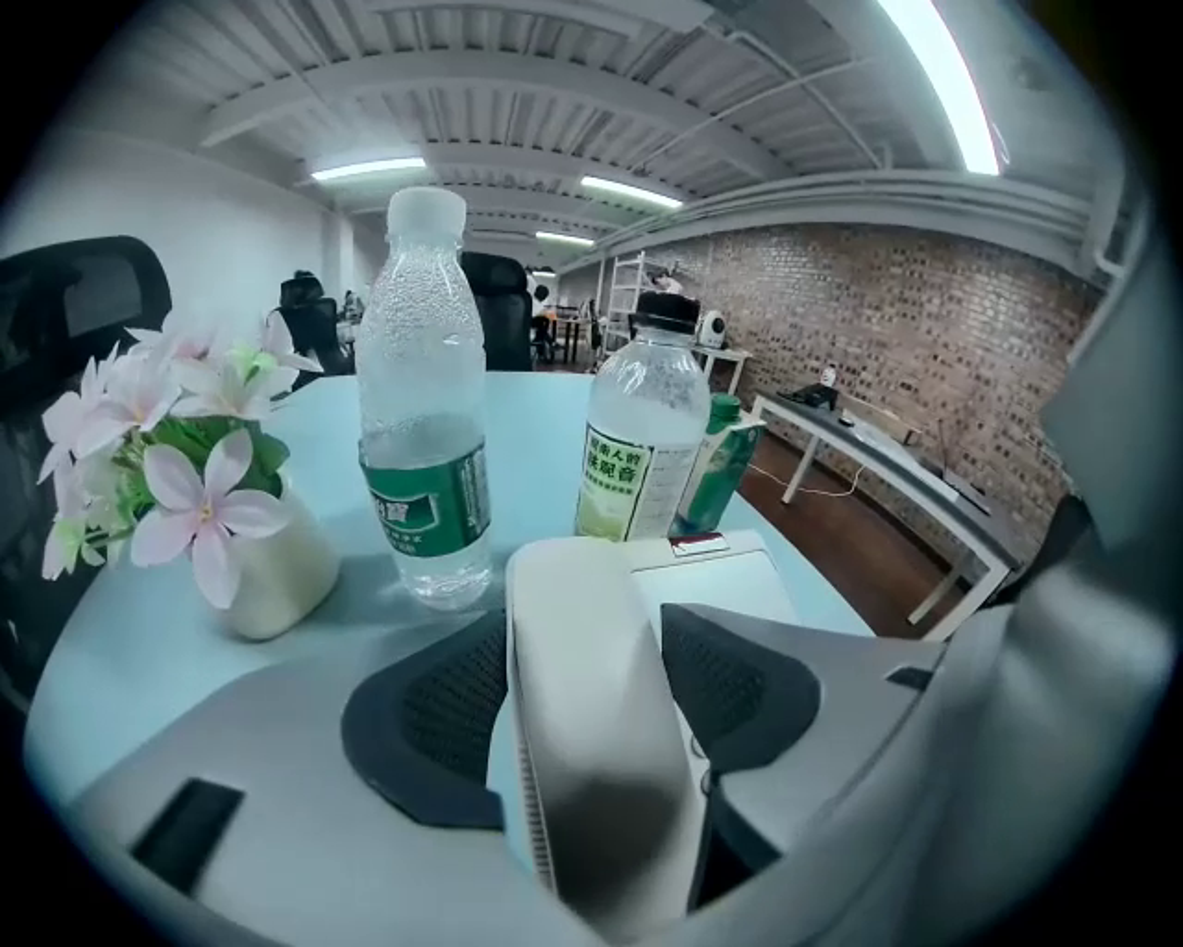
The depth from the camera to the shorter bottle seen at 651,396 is 12.1 centimetres.
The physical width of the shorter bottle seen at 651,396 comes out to 5.5 centimetres.
